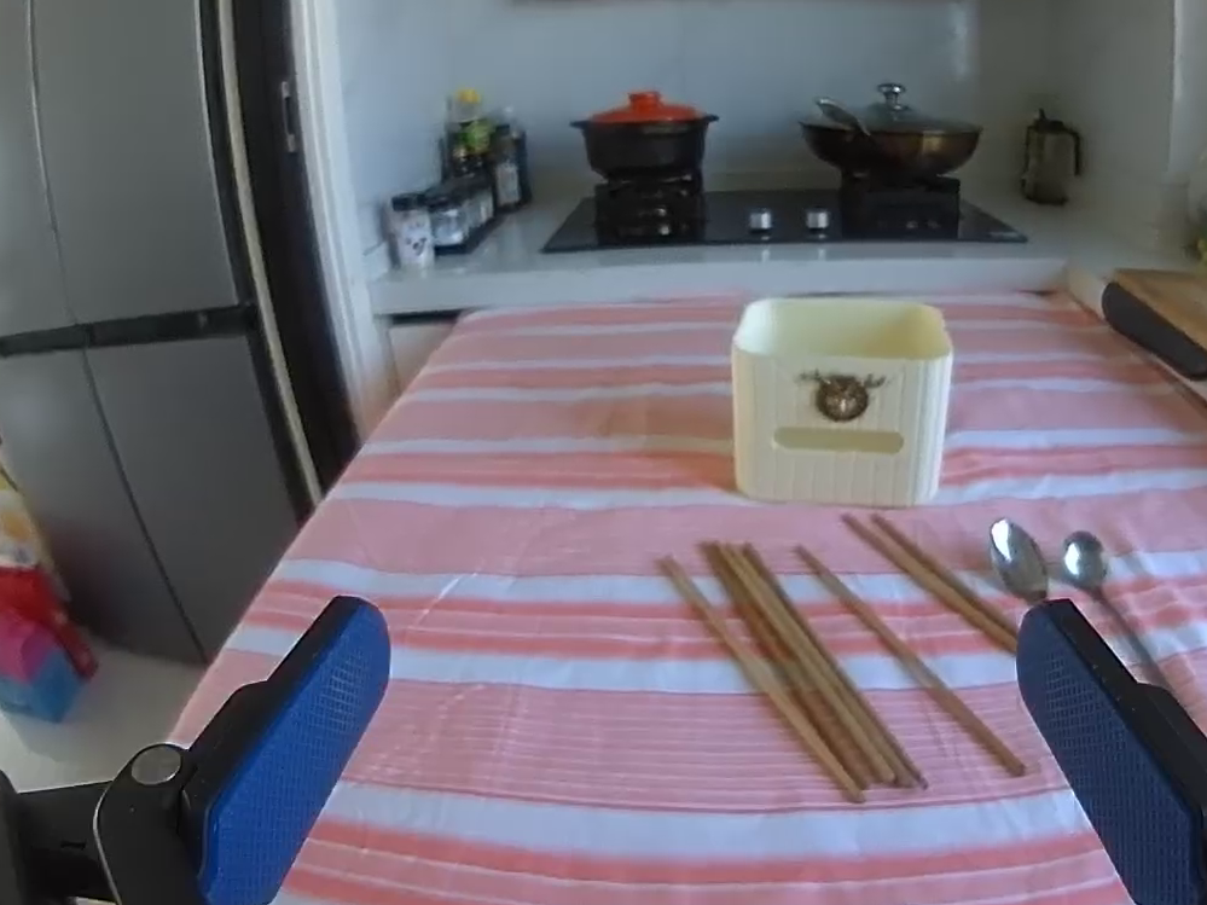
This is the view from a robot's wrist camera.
Q1. How far is the fridge from where the picture was taken (centimeters)?
A1. Close to 91.5 centimetres.

Q2. What depth does the camera see the wooden chopstick near (918, 668) at (centimeters)?
A2. Somewhere near 40.1 centimetres.

Q3. How about the cream utensil box near (837, 380), does it exceed 20 centimetres across? Yes or no?
A3. No.

Q4. how far away is the striped cloth from the camera in this shot
I need it in centimeters.
A4. 28.6 centimetres from the camera.

